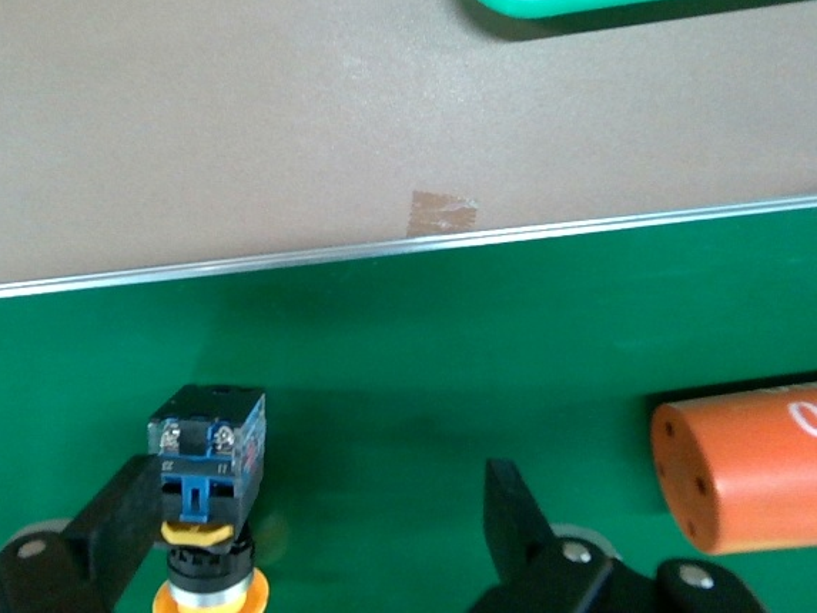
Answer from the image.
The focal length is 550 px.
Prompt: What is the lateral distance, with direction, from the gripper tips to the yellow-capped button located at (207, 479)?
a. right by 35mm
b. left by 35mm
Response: b.

